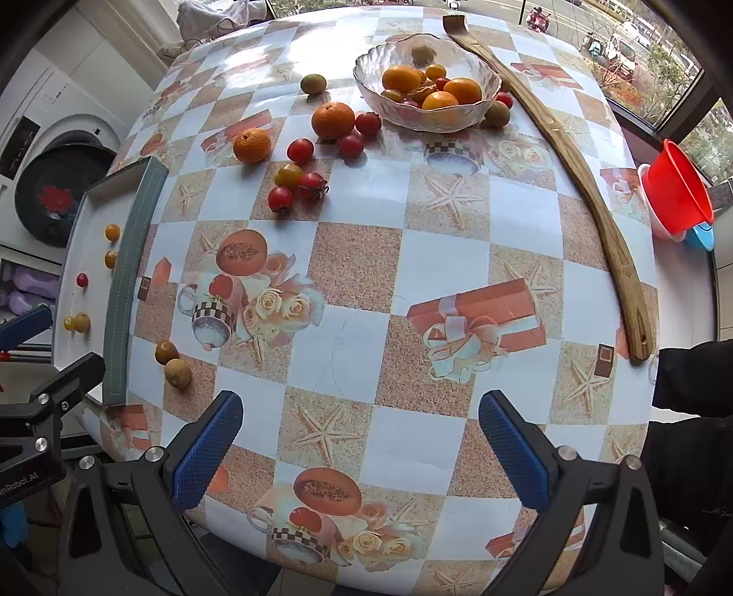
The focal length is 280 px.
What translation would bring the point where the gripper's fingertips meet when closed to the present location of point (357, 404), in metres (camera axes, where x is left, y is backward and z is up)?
(0.003, -0.062, -0.028)

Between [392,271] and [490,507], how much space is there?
19.9 centimetres

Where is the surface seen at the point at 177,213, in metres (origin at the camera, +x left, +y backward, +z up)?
(0.196, -0.245, 0.108)

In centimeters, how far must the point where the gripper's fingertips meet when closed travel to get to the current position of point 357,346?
6.8

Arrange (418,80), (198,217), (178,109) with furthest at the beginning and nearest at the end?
(178,109)
(198,217)
(418,80)

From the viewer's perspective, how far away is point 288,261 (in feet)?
0.701

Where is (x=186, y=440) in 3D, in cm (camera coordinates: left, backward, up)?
(5.4, -7.0, -4.0)

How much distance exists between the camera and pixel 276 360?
0.670ft

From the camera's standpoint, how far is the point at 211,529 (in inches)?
7.32

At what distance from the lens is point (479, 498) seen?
0.539ft

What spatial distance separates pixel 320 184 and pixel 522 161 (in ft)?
0.584

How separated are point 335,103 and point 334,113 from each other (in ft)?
0.045

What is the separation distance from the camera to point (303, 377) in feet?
0.654

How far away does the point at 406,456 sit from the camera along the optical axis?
180 millimetres

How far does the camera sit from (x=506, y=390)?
0.175m

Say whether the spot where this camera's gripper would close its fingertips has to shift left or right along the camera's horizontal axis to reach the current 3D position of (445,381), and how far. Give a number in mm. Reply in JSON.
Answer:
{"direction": "right", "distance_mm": 58}

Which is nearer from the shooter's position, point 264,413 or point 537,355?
point 537,355

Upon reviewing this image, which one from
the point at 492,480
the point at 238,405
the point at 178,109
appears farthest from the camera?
the point at 178,109

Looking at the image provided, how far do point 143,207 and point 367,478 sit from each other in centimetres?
35.4

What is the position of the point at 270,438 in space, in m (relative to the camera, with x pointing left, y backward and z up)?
(0.069, -0.196, -0.098)

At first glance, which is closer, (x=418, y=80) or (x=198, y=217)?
(x=418, y=80)

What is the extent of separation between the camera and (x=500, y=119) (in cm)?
18.7

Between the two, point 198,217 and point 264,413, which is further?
point 198,217

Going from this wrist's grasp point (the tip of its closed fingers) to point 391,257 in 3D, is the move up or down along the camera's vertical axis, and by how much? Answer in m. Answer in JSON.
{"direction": "up", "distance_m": 0.077}

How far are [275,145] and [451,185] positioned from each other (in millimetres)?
172

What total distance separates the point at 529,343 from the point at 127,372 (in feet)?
1.278

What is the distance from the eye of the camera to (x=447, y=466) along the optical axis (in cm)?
17.4
